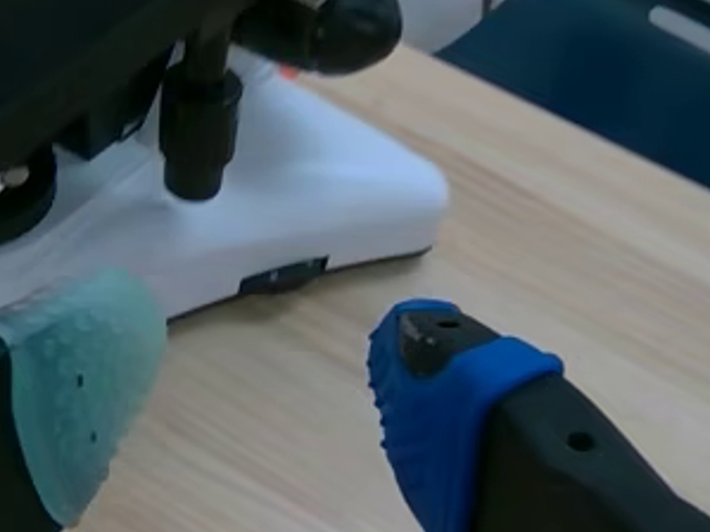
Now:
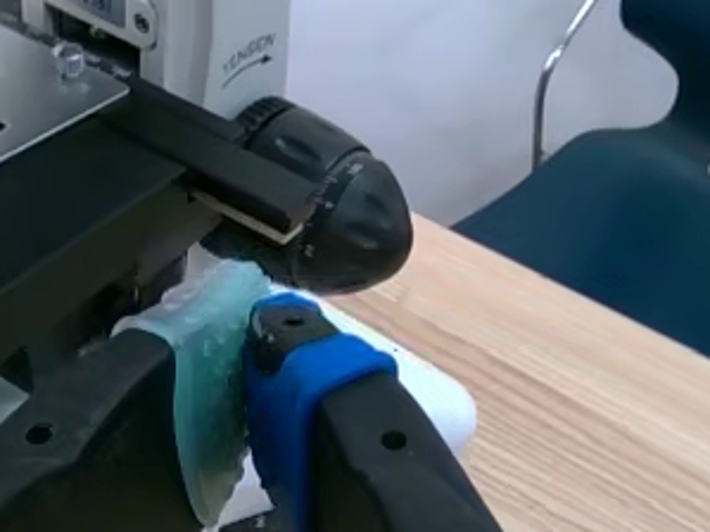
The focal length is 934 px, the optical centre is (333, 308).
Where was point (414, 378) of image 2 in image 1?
[400, 159]
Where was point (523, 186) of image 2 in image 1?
[475, 31]
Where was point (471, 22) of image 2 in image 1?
out of view
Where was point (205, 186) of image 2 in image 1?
out of view
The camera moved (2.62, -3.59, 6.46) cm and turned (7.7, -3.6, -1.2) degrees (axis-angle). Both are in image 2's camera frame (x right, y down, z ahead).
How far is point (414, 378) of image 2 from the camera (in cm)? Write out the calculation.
Same point in image 1: (400, 159)
Lens distortion: small
Corrected for the turn = (400, 159) rotated by (-7.7, 3.6, 1.2) degrees = (460, 287)
Disparity in y = 287 - 378 = -91 px
Pixels from centre = 287 - 308 = -21 px
Depth = (focal length * move down - pixels from centre * move ahead) / disparity = (934 * (-3.59) - (-21) * 6.46) / (-91) = (-3353.06 - (-135.66)) / (-91) = -3217.4 / (-91) = 35.4 cm
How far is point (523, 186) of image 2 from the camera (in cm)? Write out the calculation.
Same point in image 1: (475, 31)
Lens distortion: small
Corrected for the turn = (475, 31) rotated by (-7.7, 3.6, 1.2) degrees = (535, 164)
Disparity in y = 164 - 186 = -22 px
Pixels from centre = 164 - 308 = -144 px
Depth = (focal length * move down - pixels from centre * move ahead) / disparity = (934 * (-3.59) - (-144) * 6.46) / (-22) = (-3353.06 - (-930.24)) / (-22) = -2422.82 / (-22) = 110.1 cm
